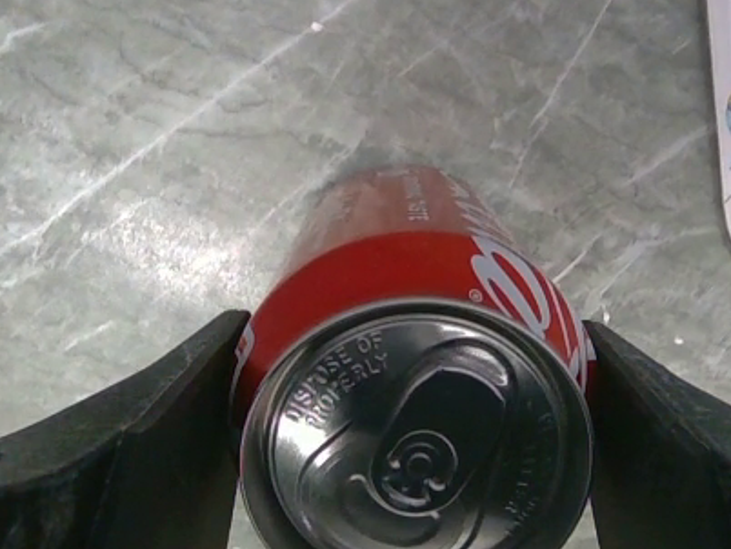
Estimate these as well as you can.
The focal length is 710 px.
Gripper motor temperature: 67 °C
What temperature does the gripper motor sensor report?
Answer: 67 °C
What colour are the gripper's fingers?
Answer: The gripper's fingers are black.
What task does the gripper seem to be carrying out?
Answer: It seems to be grasping a drink can, to pick it up or set it down.
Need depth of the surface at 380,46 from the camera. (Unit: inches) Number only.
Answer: 7.8
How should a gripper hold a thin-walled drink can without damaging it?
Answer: Grip it gently but firmly around its sides so it doesn't get dented or slip.
